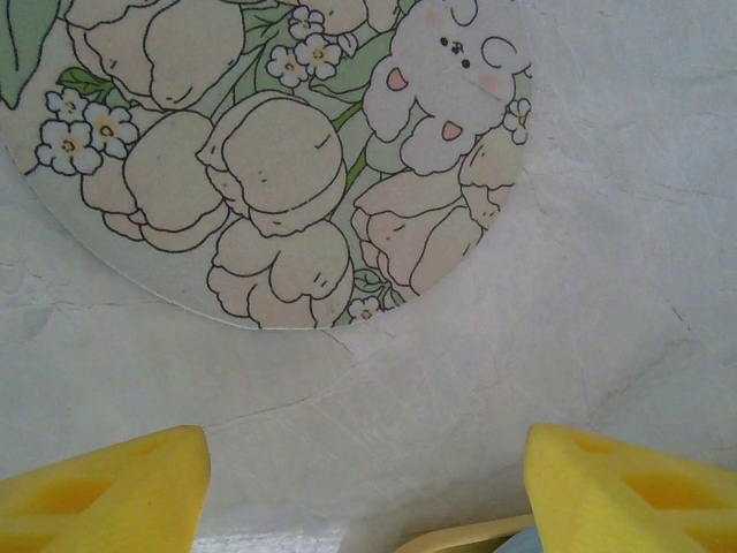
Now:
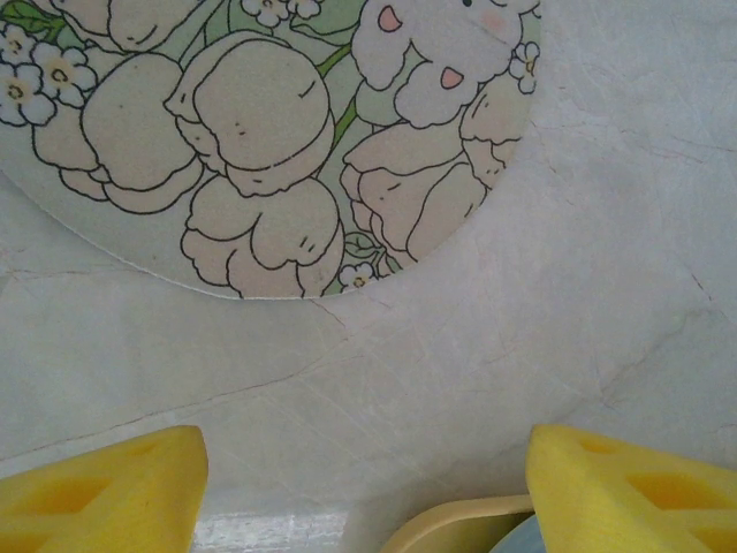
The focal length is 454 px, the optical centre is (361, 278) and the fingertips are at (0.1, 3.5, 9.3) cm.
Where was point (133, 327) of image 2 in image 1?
[161, 354]
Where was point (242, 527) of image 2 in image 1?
[255, 541]
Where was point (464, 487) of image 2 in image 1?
[460, 505]
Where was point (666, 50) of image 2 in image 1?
[645, 104]
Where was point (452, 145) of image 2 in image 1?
[451, 190]
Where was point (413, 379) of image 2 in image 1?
[415, 403]
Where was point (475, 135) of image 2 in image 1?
[472, 181]
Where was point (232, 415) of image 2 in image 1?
[248, 435]
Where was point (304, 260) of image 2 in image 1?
[317, 294]
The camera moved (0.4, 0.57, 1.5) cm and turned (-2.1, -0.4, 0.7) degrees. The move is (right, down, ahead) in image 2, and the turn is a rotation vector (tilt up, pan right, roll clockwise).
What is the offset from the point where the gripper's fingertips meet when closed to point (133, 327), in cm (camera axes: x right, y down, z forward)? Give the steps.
Match in image 1: (161, 354)
Lens distortion: small
With the camera's turn undone = (161, 354) rotated by (2.1, 0.4, -0.7) degrees = (167, 339)
Shift in x = 167 - 133 = 34 px
Pixels from centre = 167 - 361 = -194 px
Depth = (focal length * move right - pixels from centre * move ahead) / shift = (454 * 0.4 - (-194) * 1.5) / 34 = (181.6 - (-291)) / 34 = 472.6 / 34 = 13.9 cm
Right of the camera = (x - centre x) * depth / focal length = (133 - 361) * 13.9 / 454 = -7.0 cm
Down from the camera = (y - centre y) * depth / focal length = (327 - 278) * 13.9 / 454 = 1.5 cm
Offset = (right, down, depth) - fingertips = (-7.0, 1.5, 13.9) - (0.1, 3.5, 9.3) = (-7.1, -2.0, 4.6) cm
Between the fingers? no
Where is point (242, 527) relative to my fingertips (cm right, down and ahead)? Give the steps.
Match in image 1: (255, 541)
Lens distortion: small
With the camera's turn undone = (255, 541) rotated by (2.1, 0.4, -0.7) degrees = (263, 520)
Shift in x = 263 - 242 = 21 px
Pixels from centre = 263 - 361 = -98 px
Depth = (focal length * move right - pixels from centre * move ahead) / shift = (454 * 0.4 - (-98) * 1.5) / 21 = (181.6 - (-147)) / 21 = 328.6 / 21 = 15.6 cm
Right of the camera = (x - centre x) * depth / focal length = (242 - 361) * 15.6 / 454 = -4.1 cm
Down from the camera = (y - centre y) * depth / focal length = (527 - 278) * 15.6 / 454 = 8.6 cm
Offset = (right, down, depth) - fingertips = (-4.1, 8.6, 15.6) - (0.1, 3.5, 9.3) = (-4.2, 5.1, 6.3) cm
Between the fingers? no
